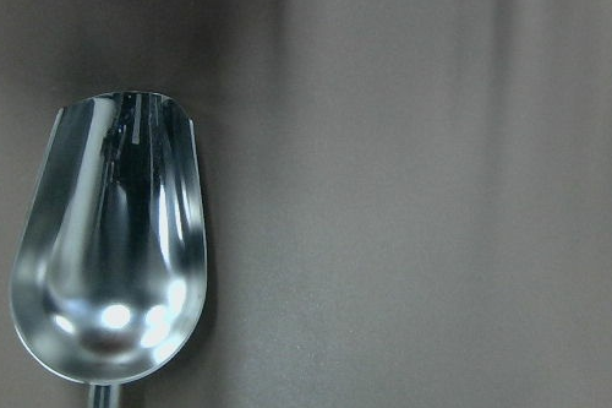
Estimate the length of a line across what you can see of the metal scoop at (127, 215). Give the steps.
Real size ~ 15.4 cm
Edges: (81, 381), (161, 96)
Size in pixels = sqrt((161 - 81)**2 + (381 - 96)**2) = 296 px
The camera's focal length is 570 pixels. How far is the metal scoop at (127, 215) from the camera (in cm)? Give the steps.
Distance = focal length * real size / size in pixels = 570 * 15.4 / 296 = 29.7 cm
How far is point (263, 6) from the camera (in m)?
0.318
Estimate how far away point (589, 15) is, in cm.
32.5
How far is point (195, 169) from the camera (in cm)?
31.0
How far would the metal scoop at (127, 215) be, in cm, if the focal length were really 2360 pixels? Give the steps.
Distance = focal length * real size / size in pixels = 2360 * 15.4 / 296 = 122.8 cm
